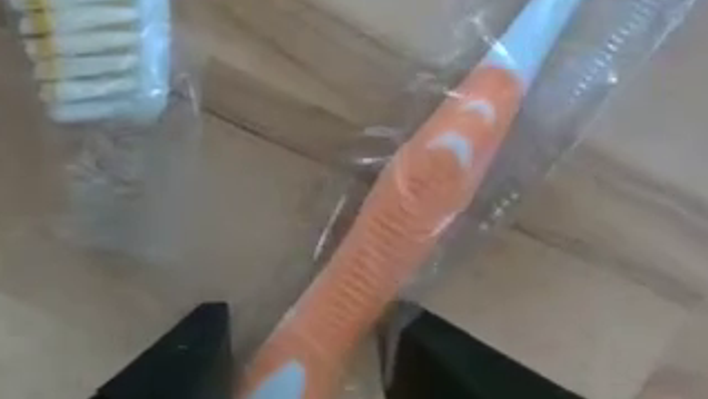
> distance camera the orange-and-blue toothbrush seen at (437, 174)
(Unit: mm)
102 mm
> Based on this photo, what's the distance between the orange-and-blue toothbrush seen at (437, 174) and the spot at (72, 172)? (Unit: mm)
50 mm
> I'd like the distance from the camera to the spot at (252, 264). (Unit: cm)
10.3 cm
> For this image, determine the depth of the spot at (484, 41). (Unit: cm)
10.2 cm
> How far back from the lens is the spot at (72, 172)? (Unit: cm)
9.4 cm
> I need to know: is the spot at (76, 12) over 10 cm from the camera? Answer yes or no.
No
